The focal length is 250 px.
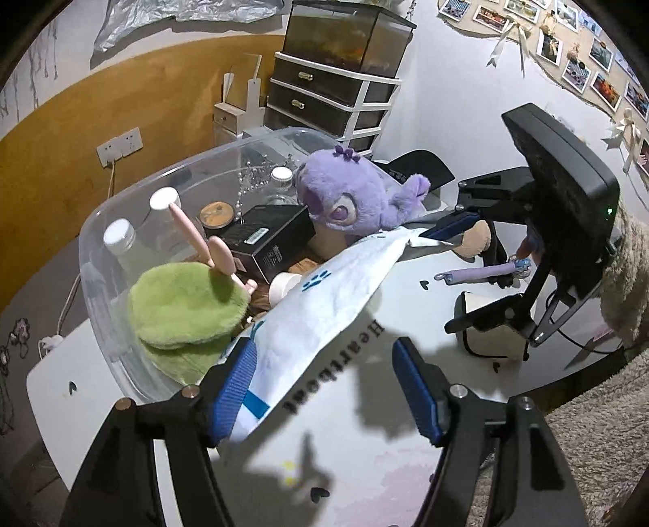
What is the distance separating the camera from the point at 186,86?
1.883 feet

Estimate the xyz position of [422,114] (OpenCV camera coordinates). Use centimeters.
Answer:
(29.1, -48.0, 57.3)

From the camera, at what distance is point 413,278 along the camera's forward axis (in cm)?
50.5

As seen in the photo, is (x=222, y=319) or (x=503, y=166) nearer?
(x=222, y=319)

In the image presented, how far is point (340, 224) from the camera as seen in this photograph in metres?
0.297

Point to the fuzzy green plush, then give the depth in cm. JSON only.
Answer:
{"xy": [182, 308], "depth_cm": 18.3}

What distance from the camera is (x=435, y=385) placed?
0.252ft

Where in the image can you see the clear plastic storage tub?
(97, 259)

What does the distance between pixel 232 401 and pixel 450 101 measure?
0.771 m

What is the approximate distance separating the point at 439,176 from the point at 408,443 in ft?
2.057

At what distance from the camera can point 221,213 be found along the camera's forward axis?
1.072ft

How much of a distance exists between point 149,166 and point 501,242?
1.236 m

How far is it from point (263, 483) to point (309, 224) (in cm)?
36.8

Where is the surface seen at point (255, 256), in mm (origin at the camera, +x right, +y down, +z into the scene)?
(-70, -22, 251)

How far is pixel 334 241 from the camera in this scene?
332 mm

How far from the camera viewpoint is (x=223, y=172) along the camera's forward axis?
0.312m

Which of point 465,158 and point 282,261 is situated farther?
point 465,158

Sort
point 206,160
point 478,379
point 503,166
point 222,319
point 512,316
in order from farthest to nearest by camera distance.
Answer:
point 503,166, point 478,379, point 206,160, point 222,319, point 512,316

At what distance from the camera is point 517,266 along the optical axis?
0.515 meters
